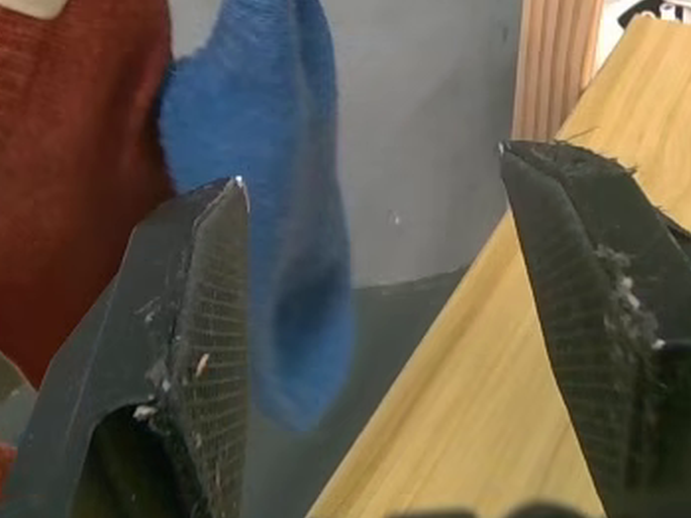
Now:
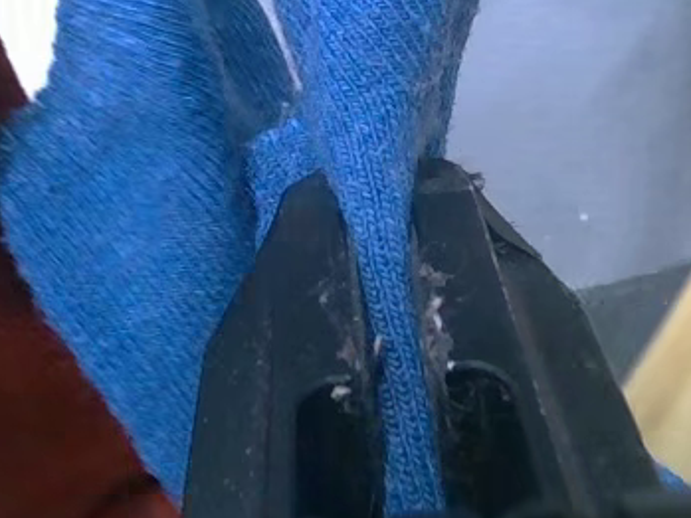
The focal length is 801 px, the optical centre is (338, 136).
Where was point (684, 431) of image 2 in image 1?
[487, 327]
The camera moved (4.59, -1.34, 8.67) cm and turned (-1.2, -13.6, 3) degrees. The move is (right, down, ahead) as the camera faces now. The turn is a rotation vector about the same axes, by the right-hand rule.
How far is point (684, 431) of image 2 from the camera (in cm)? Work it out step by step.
In image 1: (487, 327)
Lens distortion: small
Without the rotation = (487, 327) rotated by (1.2, 13.6, -3) degrees = (706, 310)
Disparity in y = 310 - 431 = -121 px
Pixels from centre = 310 - 136 = 174 px
Depth = (focal length * move down - pixels from centre * move ahead) / disparity = (801 * (-1.34) - 174 * 8.67) / (-121) = (-1073.34 - 1508.58) / (-121) = -2581.92 / (-121) = 21.3 cm
